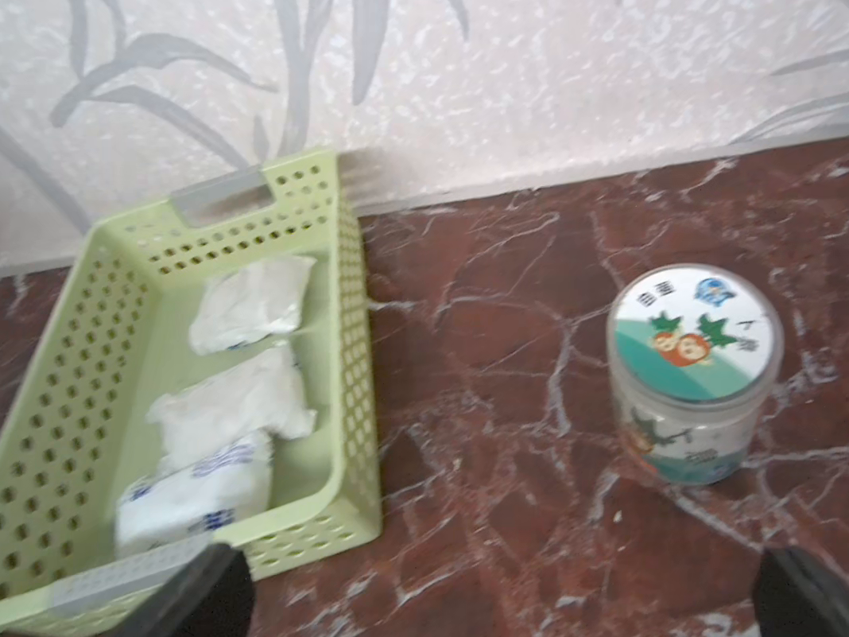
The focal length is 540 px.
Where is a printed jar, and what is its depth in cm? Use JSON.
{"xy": [695, 331], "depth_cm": 27.3}
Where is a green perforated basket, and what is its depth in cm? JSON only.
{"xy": [129, 291], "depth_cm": 46.1}
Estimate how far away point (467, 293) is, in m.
0.43
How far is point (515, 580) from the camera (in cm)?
29.4
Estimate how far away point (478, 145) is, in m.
0.52
